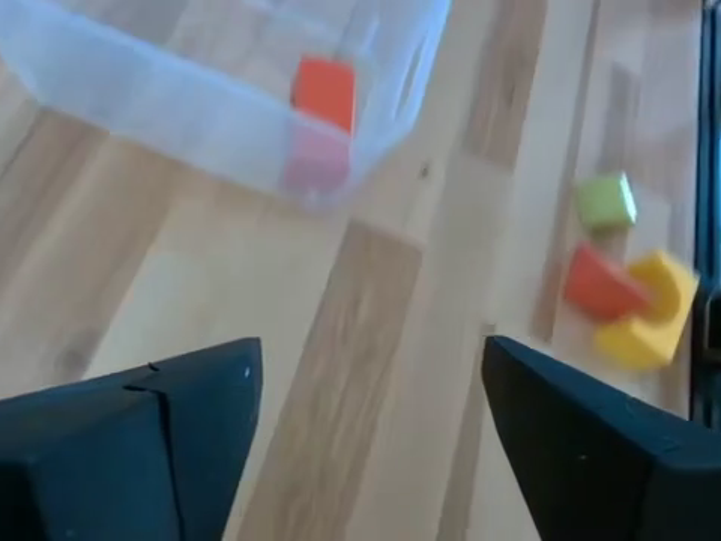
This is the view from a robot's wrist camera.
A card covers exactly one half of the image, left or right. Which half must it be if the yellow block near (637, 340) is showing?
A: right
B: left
B
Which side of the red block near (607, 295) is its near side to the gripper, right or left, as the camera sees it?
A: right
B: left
B
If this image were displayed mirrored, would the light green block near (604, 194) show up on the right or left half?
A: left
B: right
A
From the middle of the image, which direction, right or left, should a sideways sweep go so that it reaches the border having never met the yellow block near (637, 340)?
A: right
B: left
B
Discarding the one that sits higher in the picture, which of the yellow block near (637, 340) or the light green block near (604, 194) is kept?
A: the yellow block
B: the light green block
A
